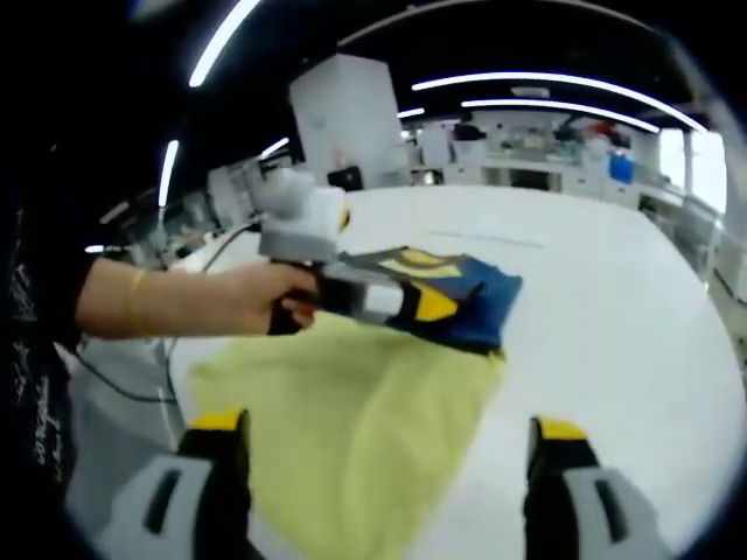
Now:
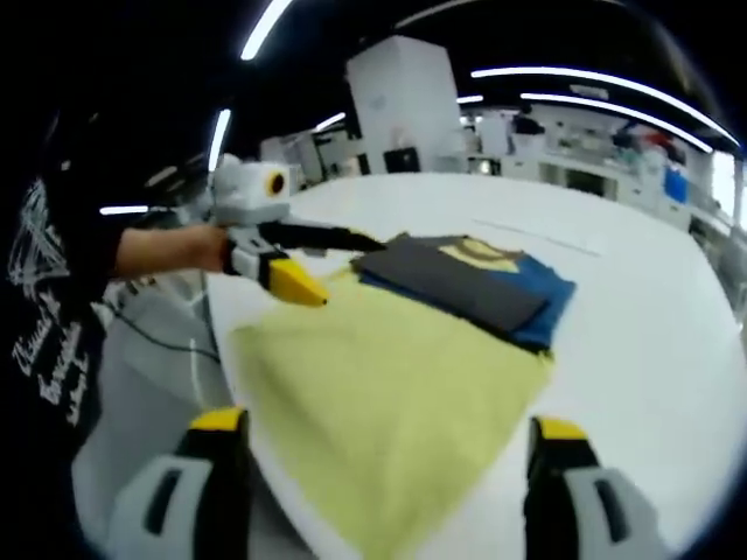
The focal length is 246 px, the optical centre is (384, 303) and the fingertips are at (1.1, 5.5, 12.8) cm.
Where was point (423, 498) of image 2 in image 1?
[387, 513]
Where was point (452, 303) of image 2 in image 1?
[394, 317]
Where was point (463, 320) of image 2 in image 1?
[407, 332]
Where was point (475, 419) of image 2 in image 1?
[430, 430]
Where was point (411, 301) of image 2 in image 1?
[353, 321]
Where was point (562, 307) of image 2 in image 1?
[508, 304]
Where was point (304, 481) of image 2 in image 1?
[269, 510]
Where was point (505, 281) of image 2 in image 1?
[447, 286]
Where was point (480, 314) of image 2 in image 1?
[422, 323]
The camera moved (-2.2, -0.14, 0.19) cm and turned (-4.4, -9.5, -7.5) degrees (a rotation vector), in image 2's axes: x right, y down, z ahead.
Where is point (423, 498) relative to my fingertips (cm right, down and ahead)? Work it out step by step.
In image 1: (387, 513)
Lens distortion: too large to triangulate
Estimated depth ≈ 13.5 cm
Right of the camera ≈ 2.8 cm
Down from the camera ≈ 14.1 cm
From the fingertips = (right, down, depth) − fingertips = (2.8, 14.1, 13.5) − (1.1, 5.5, 12.8) = (1.7, 8.6, 0.7) cm
Between the fingers? no
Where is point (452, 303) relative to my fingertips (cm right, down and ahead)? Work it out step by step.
In image 1: (394, 317)
Lens distortion: too large to triangulate
Estimated depth ≈ 29.6 cm
Right of the camera ≈ 8.4 cm
Down from the camera ≈ 0.0 cm
From the fingertips = (right, down, depth) − fingertips = (8.4, 0.0, 29.6) − (1.1, 5.5, 12.8) = (7.3, -5.5, 16.8) cm
Between the fingers? no
